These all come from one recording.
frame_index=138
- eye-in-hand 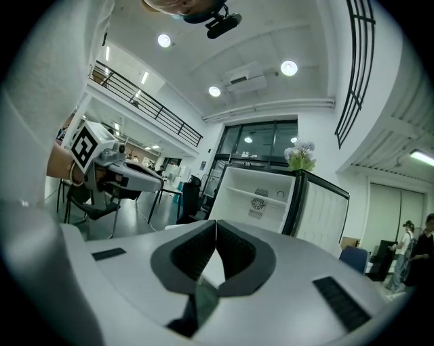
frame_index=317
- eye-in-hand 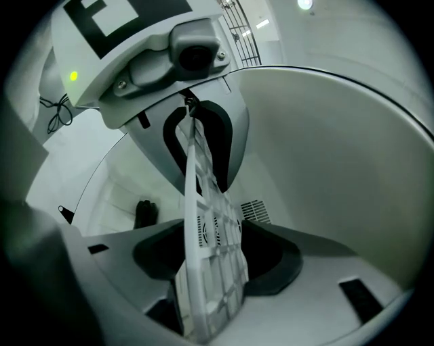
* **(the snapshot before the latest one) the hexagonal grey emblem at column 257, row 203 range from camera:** 0.63 meters.
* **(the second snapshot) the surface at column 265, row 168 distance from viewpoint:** 0.24 meters.
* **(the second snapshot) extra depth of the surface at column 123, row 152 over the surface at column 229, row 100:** 0.14 meters.
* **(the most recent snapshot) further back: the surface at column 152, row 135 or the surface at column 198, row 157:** The surface at column 198, row 157.
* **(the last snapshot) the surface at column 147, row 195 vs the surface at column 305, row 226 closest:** The surface at column 305, row 226.
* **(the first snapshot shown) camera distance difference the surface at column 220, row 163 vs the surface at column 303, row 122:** 1.90 meters.
